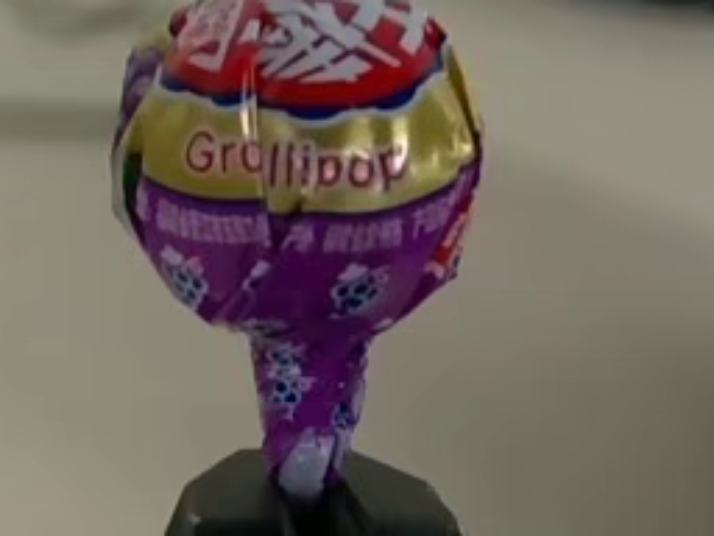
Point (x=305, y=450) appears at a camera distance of 8.6cm.
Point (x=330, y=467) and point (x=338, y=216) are 2.0cm apart.
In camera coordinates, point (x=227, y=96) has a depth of 8.5cm.
